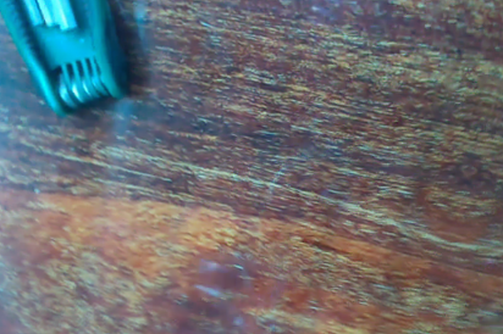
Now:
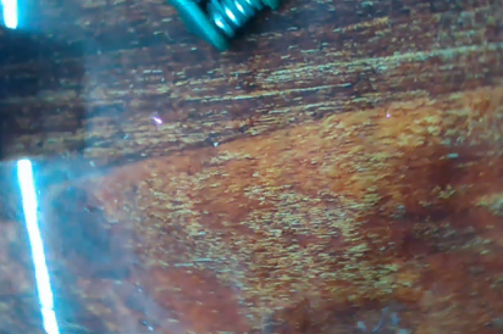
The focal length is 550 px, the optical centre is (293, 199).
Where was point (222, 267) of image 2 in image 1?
[11, 300]
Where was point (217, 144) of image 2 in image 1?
[38, 191]
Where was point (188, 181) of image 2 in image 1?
[2, 214]
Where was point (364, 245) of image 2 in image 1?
[143, 319]
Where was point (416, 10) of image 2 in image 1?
[241, 140]
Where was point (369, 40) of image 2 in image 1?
[196, 151]
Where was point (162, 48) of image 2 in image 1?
[14, 92]
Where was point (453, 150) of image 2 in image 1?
[240, 263]
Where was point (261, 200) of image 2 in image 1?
[64, 252]
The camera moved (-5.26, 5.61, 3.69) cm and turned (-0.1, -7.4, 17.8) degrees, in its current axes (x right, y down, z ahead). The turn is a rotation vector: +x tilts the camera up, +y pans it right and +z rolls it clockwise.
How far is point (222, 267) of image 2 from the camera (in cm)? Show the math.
Match in image 1: (11, 300)
Lens distortion: small
Without the rotation = (11, 300) rotated by (0.1, 7.4, -17.8) degrees = (136, 361)
Parallax in y = 361 - 267 = 94 px
Pixels from centre = 361 - 199 = 162 px
Depth = (focal length · move down - pixels from centre · move ahead) / parallax = (550 · 5.61 - 162 · 3.69) / 94 = (3085.5 - 597.78) / 94 = 2487.72 / 94 = 26.5 cm
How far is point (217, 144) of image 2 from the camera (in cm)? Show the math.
Match in image 1: (38, 191)
Lens distortion: small
Without the rotation = (38, 191) rotated by (0.1, 7.4, -17.8) degrees = (128, 254)
Parallax in y = 254 - 144 = 110 px
Pixels from centre = 254 - 199 = 55 px
Depth = (focal length · move down - pixels from centre · move ahead) / parallax = (550 · 5.61 - 55 · 3.69) / 110 = (3085.5 - 202.95) / 110 = 2882.55 / 110 = 26.2 cm
